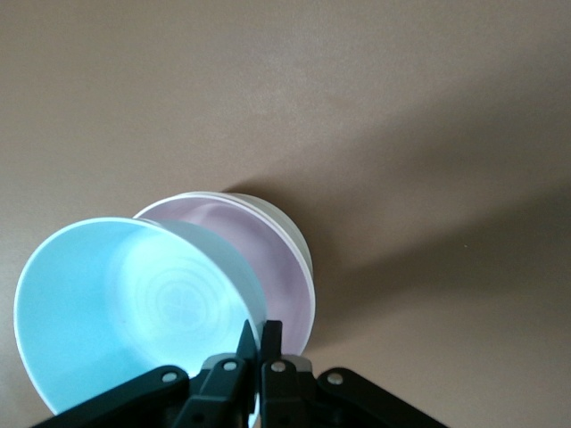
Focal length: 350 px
Looking at this photo, what's the depth of the pink bowl located at (268, 259)?
A. 7.3 centimetres B. 22.6 centimetres C. 4.2 centimetres D. 12.9 centimetres
B. 22.6 centimetres
Estimate the distance from the camera to the blue bowl located at (125, 312).
A. 27.0 centimetres B. 38.7 centimetres C. 18.9 centimetres D. 55.4 centimetres
C. 18.9 centimetres
does the camera sit more than 10 centimetres from the white bowl located at (290, 227)
A. No B. Yes
B. Yes
Distance, the spot at (18, 394) to the white bowl located at (290, 227)?
A. 141.4 centimetres B. 282.3 centimetres C. 70.9 centimetres D. 35.5 centimetres
D. 35.5 centimetres
What's the camera's distance to the spot at (458, 210)?
A. 12.2 centimetres B. 19.4 centimetres
B. 19.4 centimetres
